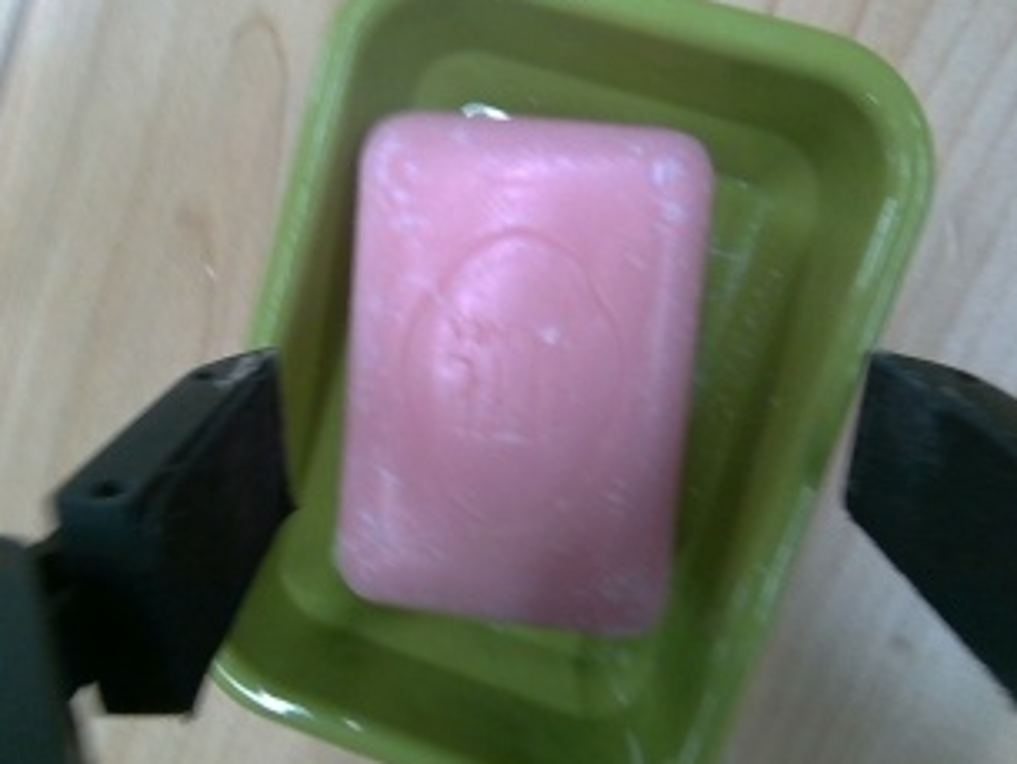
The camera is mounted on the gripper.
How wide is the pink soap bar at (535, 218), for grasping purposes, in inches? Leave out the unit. 1.9
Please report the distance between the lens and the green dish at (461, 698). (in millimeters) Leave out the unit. 129
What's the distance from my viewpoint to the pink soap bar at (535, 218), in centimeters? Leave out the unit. 10.0
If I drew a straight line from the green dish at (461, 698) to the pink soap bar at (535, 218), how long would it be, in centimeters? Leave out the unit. 8.5
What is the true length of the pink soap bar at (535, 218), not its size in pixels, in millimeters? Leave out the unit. 72
